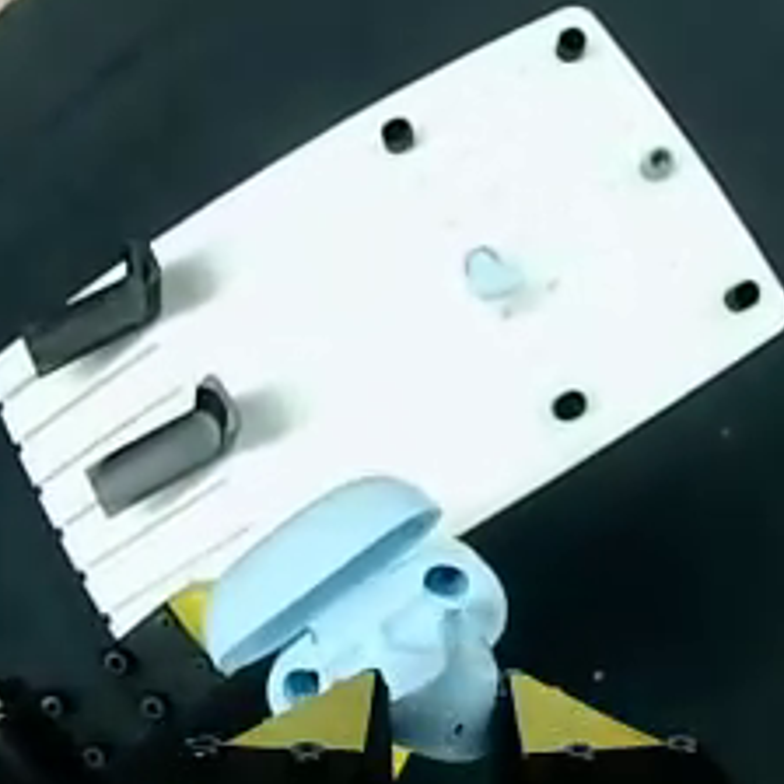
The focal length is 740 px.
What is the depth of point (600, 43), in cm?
27.5
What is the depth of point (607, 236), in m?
0.270
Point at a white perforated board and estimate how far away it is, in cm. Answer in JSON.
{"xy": [365, 257], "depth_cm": 27.2}
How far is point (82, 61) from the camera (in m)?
0.289
